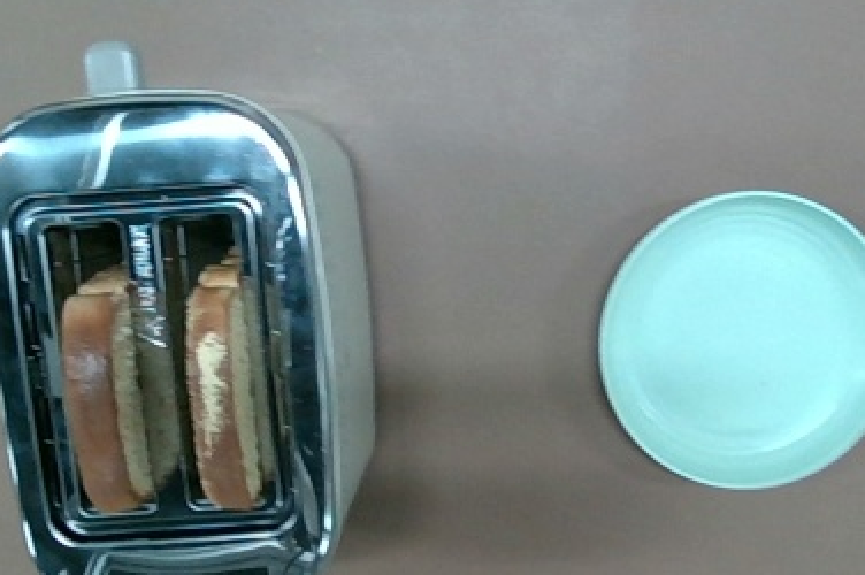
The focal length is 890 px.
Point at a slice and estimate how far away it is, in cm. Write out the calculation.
Position in the image: (224, 320)
Opposite edges: (216, 264), (238, 510)
Size in the image = √((238 - 216)² + (510 - 264)²) = 247 px
True size ≈ 11.0 cm
Distance from the camera = focal length × true size / size in the image = 890 × 11.0 / 247 = 39.6 cm
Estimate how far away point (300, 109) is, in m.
0.572
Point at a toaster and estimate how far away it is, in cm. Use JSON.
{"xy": [146, 185], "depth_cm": 39.5}
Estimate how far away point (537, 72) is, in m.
0.573
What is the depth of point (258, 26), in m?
0.563
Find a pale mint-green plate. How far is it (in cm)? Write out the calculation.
Position in the image: (751, 327)
Opposite edges: (751, 192), (751, 488)
Size in the image = 488 - 192 = 296 px
True size ≈ 19.9 cm
Distance from the camera = focal length × true size / size in the image = 890 × 19.9 / 296 = 59.8 cm
